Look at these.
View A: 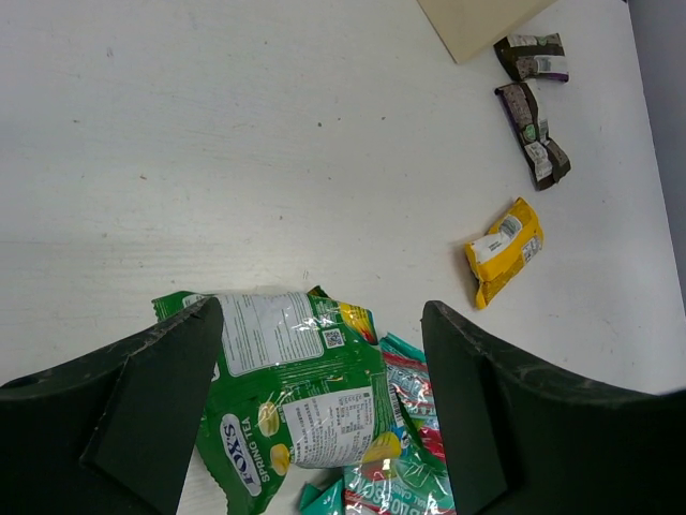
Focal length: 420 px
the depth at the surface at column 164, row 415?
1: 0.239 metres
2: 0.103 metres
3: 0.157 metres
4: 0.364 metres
2
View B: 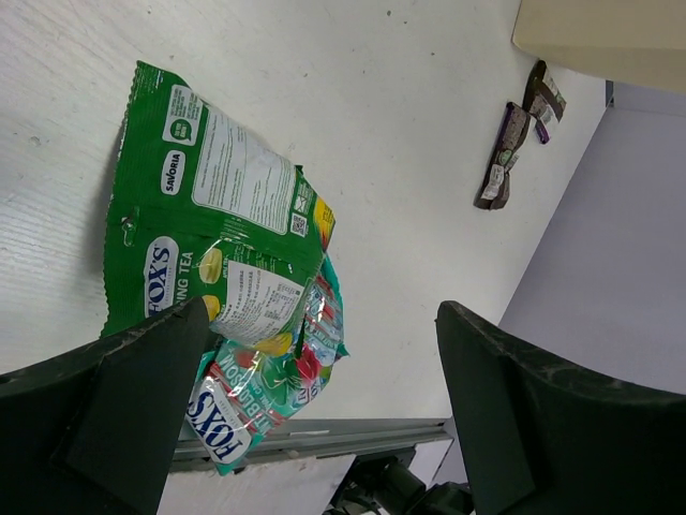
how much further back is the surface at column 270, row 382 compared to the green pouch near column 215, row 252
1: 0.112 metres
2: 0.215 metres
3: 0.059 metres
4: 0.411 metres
1
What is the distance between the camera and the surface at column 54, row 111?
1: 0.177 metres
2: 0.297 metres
1
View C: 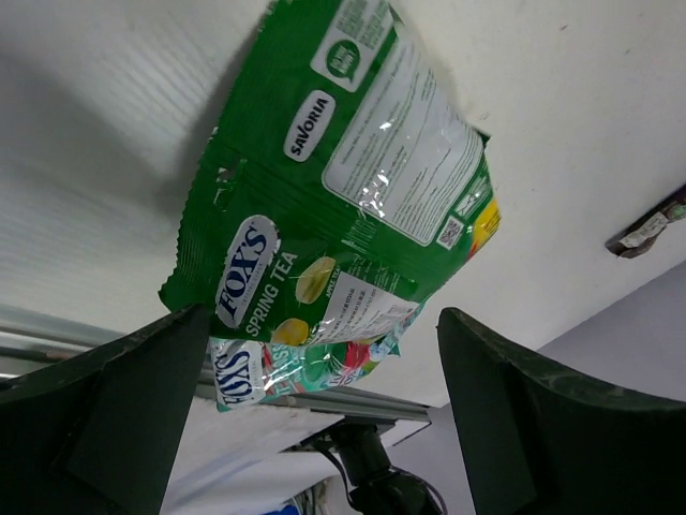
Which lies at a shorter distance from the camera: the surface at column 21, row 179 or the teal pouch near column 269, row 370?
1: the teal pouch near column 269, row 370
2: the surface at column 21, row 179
2
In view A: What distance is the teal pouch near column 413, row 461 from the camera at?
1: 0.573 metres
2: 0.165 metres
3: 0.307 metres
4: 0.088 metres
3
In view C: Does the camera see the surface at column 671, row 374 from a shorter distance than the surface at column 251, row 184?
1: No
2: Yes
1
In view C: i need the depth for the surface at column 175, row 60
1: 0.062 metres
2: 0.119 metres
2
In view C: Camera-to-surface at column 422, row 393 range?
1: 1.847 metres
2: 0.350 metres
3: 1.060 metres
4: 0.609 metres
4
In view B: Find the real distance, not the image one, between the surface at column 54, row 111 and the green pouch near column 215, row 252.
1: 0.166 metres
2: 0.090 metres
2
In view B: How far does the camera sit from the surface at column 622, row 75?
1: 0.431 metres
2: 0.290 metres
1
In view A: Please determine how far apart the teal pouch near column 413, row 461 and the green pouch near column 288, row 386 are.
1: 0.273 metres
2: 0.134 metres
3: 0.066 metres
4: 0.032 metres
2
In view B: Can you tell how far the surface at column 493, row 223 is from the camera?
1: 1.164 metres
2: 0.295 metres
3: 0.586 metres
3
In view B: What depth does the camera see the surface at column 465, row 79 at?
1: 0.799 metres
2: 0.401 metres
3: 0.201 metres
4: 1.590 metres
2
